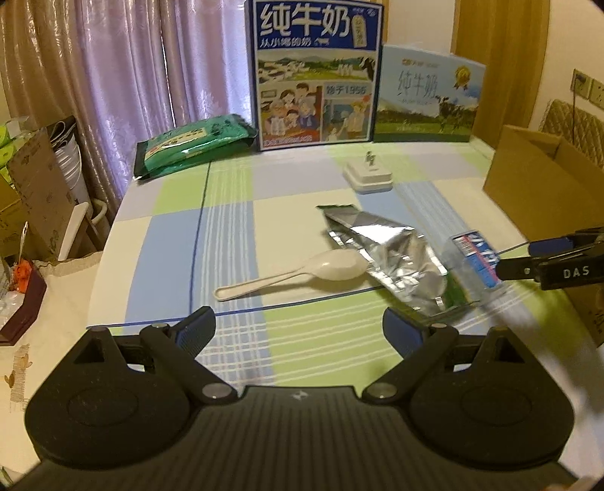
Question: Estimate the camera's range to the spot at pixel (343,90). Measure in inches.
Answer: About 17.3 inches

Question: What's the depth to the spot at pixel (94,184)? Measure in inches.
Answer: About 46.8 inches

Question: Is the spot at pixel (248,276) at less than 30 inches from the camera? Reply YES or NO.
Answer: YES

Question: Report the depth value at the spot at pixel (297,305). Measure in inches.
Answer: About 10.5 inches

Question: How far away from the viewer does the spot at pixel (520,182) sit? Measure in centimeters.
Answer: About 32.4 centimeters

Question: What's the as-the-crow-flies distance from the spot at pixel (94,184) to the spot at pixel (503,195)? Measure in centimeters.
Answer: About 166.3 centimeters

